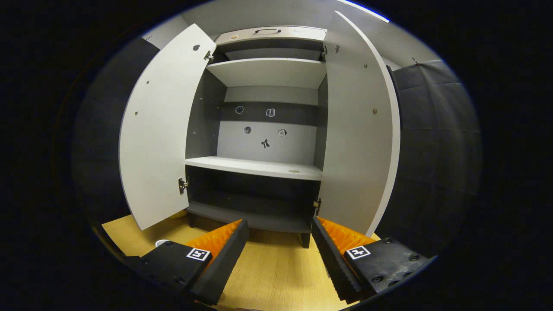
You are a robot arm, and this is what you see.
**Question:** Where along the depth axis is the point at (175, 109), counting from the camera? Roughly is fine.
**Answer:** The point at (175, 109) has a depth from the camera of 319 mm.

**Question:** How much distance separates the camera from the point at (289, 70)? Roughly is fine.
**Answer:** Along the camera's viewing axis, the point at (289, 70) is 454 mm out.

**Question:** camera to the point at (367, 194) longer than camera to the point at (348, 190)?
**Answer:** nope

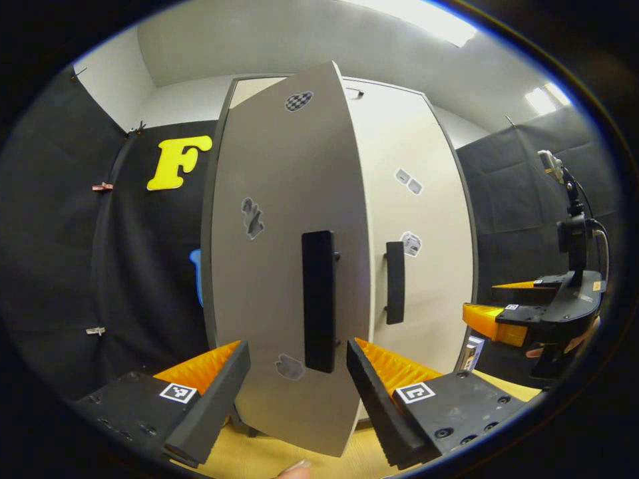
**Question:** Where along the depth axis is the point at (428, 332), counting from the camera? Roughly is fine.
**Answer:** The point at (428, 332) has a depth from the camera of 306 mm.

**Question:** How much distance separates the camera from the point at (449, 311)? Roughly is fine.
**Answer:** Along the camera's viewing axis, the point at (449, 311) is 324 mm out.

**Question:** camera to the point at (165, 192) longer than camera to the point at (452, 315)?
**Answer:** yep

